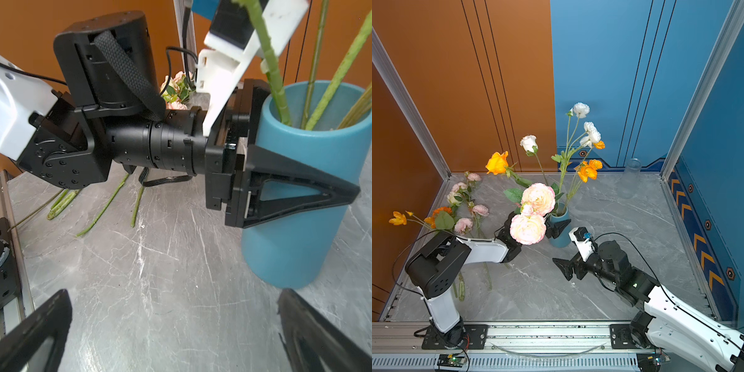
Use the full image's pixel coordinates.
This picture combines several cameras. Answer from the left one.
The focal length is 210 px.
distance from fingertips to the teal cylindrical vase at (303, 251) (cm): 17.6
